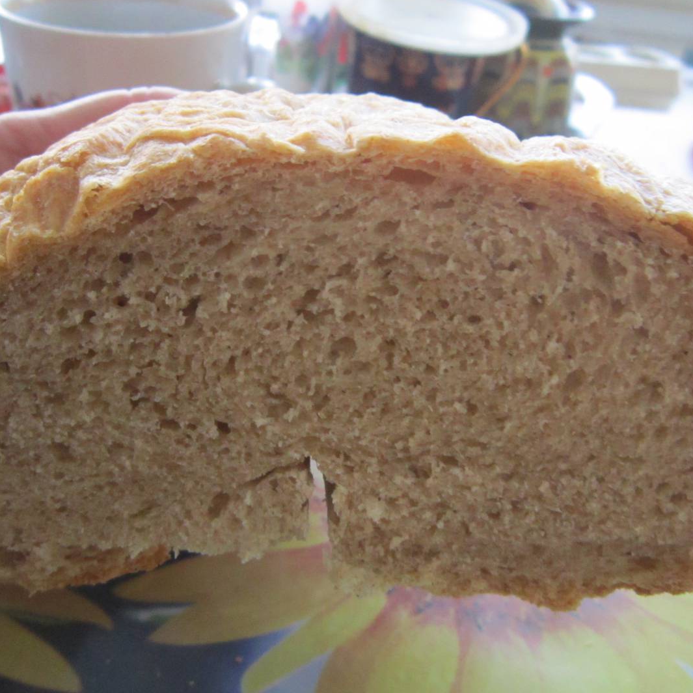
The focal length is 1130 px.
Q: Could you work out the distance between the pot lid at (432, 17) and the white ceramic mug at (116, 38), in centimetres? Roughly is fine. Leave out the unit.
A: 18
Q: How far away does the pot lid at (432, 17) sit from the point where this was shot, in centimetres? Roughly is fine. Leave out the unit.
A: 56
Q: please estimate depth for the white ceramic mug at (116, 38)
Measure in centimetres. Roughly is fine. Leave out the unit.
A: 43
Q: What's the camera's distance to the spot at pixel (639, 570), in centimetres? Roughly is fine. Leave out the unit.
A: 36
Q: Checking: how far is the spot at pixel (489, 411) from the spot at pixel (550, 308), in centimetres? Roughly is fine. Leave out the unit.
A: 4
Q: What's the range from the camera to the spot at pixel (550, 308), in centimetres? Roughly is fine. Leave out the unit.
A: 32
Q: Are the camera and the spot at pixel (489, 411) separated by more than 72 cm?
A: No.
